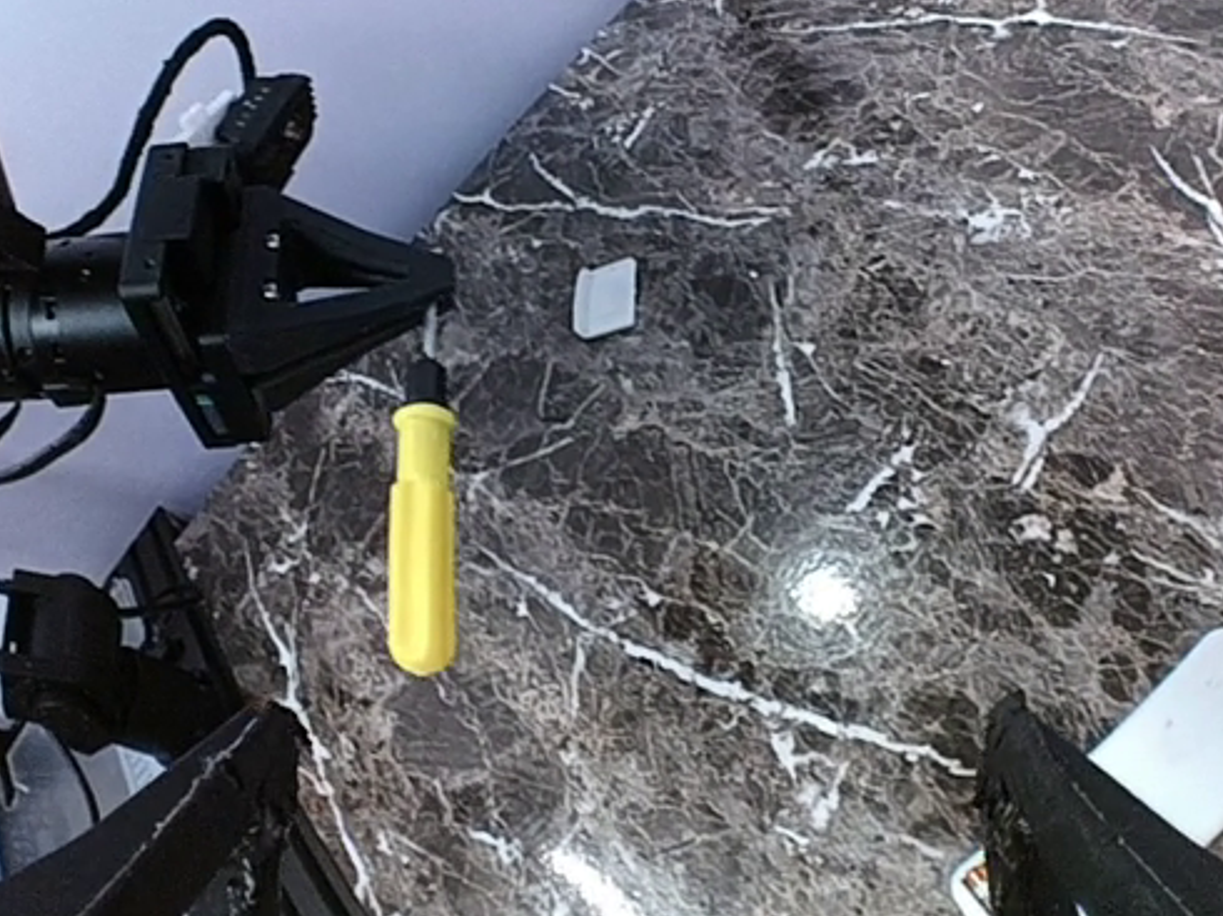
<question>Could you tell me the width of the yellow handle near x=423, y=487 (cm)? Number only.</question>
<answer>1.8</answer>
